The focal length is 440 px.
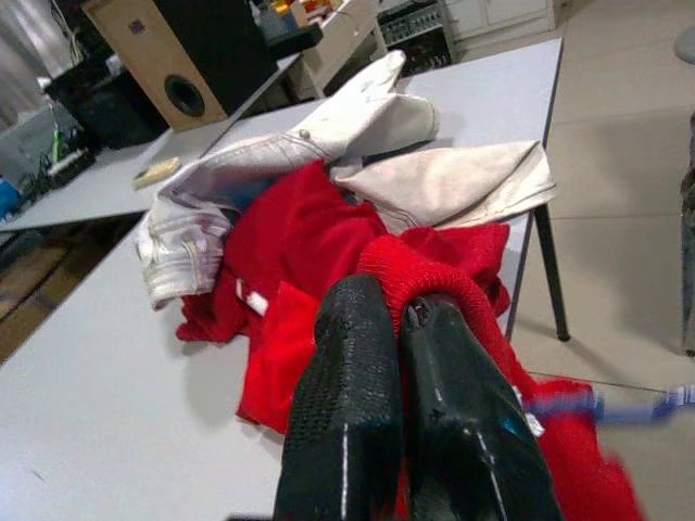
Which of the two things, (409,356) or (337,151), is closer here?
(409,356)

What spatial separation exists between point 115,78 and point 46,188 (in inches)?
15.35

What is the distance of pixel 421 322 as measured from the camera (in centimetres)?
7.1

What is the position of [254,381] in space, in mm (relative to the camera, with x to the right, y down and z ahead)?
(-81, 103, 376)

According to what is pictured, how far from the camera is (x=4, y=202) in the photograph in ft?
3.78

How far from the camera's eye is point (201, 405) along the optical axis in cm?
42.1

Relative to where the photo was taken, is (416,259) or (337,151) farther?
(337,151)

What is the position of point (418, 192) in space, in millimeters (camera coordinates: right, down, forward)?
(71, -69, 445)

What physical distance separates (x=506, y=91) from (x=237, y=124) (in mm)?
581

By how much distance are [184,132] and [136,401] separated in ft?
2.54

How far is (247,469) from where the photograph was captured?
1.154 ft

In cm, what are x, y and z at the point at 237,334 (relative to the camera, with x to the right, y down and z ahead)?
(-11.9, 7.9, 47.0)

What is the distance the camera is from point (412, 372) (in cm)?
6.5

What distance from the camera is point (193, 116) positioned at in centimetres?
103.8

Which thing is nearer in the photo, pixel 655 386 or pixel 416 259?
pixel 416 259

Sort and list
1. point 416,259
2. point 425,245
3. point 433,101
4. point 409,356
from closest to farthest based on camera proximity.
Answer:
1. point 409,356
2. point 416,259
3. point 425,245
4. point 433,101

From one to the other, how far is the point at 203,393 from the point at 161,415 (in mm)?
49

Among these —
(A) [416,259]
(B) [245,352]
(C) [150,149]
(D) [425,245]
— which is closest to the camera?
(A) [416,259]

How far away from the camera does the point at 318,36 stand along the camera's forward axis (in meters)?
1.14

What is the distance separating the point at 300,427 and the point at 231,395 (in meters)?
0.38

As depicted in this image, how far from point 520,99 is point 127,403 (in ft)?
1.95

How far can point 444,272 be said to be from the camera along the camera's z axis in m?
0.08

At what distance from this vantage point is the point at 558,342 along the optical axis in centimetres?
98.1
